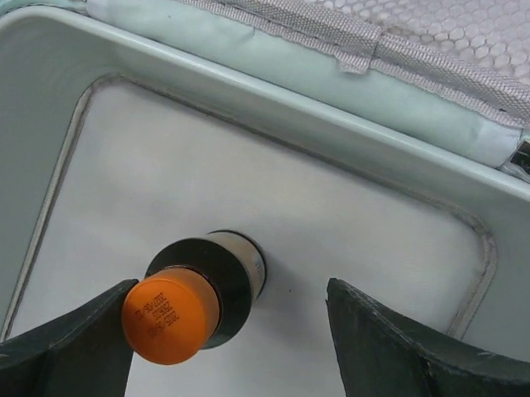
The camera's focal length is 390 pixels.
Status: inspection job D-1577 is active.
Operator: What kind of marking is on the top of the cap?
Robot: Small lines of dark printed text
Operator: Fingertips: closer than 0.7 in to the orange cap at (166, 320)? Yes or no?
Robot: no
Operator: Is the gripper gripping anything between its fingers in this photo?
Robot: No, the dark fingers are open, with a bottle-like object sitting close to the left one but not clamped between them.
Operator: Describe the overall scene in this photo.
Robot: A bottle-like object with an orange cap and a dark upper body sits in a pale grey bin. Two dark gripper fingers reach in from the bottom of the view. Along the top, pale green fabric with a grey woven trim and mesh lies beyond the bin's rim.
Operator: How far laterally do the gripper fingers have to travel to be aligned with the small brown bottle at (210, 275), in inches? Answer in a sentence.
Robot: The left-right offset of the small brown bottle at (210, 275) with respect to the end effector is 0.3 in left.
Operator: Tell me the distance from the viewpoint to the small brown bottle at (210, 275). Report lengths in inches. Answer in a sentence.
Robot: The depth of the small brown bottle at (210, 275) is 5.5 in.
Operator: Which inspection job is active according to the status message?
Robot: The active inspection job is D-1577.
